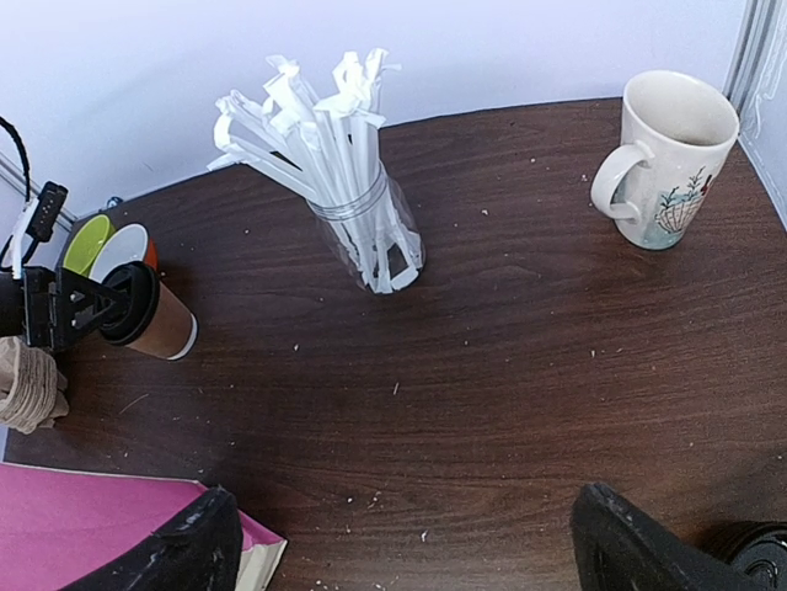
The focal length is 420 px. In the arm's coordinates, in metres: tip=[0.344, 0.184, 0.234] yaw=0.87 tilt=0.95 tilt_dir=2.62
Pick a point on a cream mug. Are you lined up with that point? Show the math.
Cream mug: at (679, 128)
Going straight down, the gripper lands at: (482, 507)
Gap right in the image ≈ 0.211 m
Gap up in the image ≈ 0.254 m
Image right, in the arm's axes = (cos(yaw), sin(yaw)) = (cos(0.87), sin(0.87)) = (0.645, 0.764)
Image up, in the arm's axes = (-sin(yaw), cos(yaw)) = (-0.764, 0.645)
Move = gap right × image right + gap up × image up = 0.211 × (0.645, 0.764) + 0.254 × (-0.764, 0.645) = (-0.058, 0.325) m
Target = tip + move = (0.344, 0.184) + (-0.058, 0.325) = (0.286, 0.509) m
Length of the move = √((-0.058)² + 0.325²) = 0.330 m
Lined up (within 0.02 m)? 0.330 ≥ 0.02, so no
